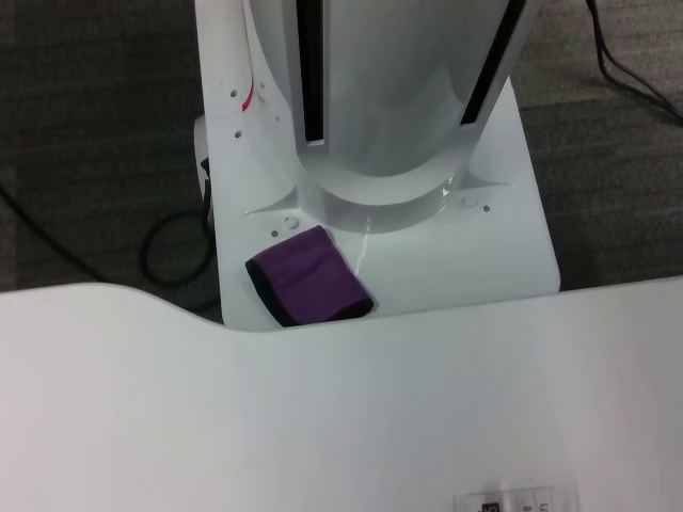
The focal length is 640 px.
- Depth difference? the surface at [559, 169] vs. the surface at [519, 491].
- 35.2 in
- How much more distant from the viewpoint is the surface at [630, 64] than the surface at [304, 185]?
- 18.5 in
- Which object has the greater depth, the surface at [410, 111] or the surface at [372, 17]?
- the surface at [410, 111]
